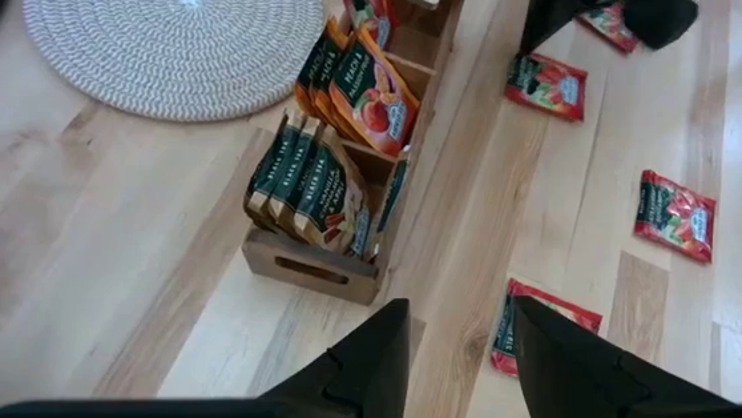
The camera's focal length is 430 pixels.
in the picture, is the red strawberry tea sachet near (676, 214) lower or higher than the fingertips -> higher
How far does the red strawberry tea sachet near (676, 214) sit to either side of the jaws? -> right 20 cm
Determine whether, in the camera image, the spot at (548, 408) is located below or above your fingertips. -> below
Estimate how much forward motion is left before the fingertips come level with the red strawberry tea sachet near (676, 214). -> 26 cm
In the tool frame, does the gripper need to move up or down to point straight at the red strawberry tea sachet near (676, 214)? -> down
